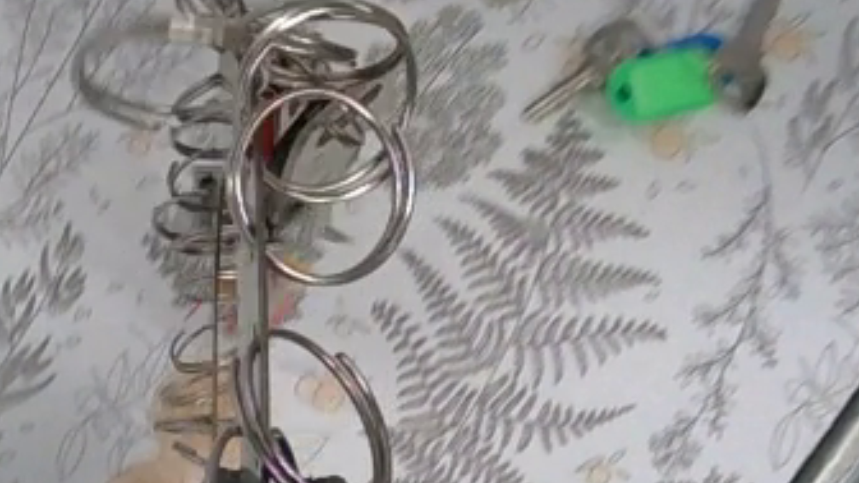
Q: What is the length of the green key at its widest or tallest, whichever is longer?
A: 3.9 centimeters
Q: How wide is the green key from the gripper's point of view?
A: 2.2 centimeters
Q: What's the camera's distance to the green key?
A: 35.0 centimeters
